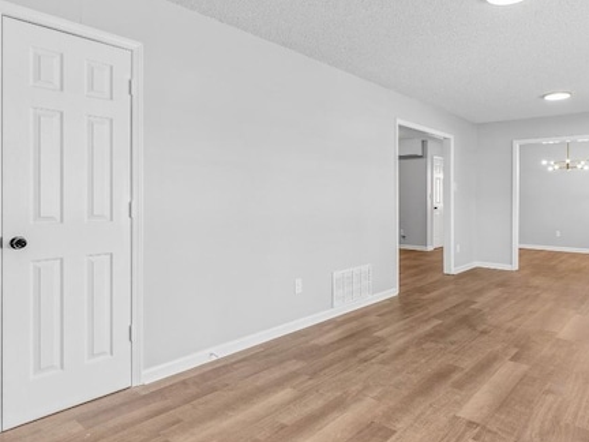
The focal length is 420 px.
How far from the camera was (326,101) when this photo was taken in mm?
4020

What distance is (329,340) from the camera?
3.50 meters

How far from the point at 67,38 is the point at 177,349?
6.60ft

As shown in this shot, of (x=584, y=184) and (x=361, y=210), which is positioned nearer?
(x=361, y=210)

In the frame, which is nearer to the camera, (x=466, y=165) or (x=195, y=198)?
(x=195, y=198)

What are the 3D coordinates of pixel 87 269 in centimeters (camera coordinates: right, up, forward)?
(-118, -27, 261)

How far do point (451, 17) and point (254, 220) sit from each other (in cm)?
211

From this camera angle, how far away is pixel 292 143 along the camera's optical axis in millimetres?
3683

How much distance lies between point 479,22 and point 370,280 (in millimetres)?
2779

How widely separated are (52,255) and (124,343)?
2.26ft

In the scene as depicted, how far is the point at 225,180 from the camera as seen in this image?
3196 mm

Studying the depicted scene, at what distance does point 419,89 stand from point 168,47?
301 cm

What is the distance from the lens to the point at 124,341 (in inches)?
109

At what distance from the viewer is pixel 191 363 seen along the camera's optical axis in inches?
120

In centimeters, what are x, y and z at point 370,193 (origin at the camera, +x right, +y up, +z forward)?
(85, 31, 459)

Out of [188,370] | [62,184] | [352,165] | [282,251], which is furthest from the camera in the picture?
[352,165]

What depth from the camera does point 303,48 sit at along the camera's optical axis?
141 inches

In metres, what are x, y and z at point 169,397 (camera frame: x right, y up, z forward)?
(-0.72, -1.04, 2.64)

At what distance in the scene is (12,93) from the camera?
90.2 inches

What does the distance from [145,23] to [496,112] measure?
5.05m

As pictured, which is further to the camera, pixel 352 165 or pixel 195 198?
pixel 352 165

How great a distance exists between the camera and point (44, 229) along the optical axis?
2434mm

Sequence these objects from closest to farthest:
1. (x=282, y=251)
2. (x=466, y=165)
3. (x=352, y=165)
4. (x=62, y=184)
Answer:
(x=62, y=184) < (x=282, y=251) < (x=352, y=165) < (x=466, y=165)
